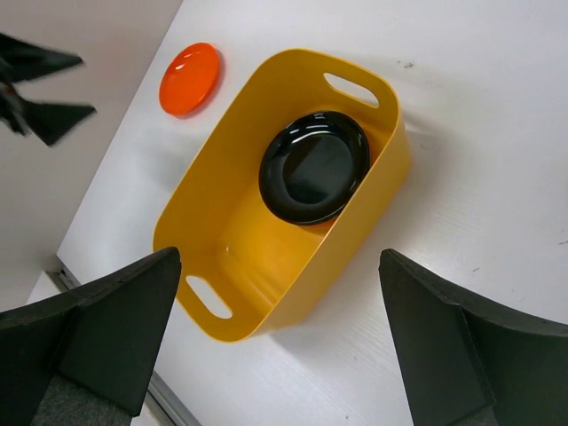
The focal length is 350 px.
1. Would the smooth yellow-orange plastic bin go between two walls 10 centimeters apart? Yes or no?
No
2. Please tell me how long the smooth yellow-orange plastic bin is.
Roughly 31.4 centimeters
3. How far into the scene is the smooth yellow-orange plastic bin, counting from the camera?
Roughly 47.2 centimeters
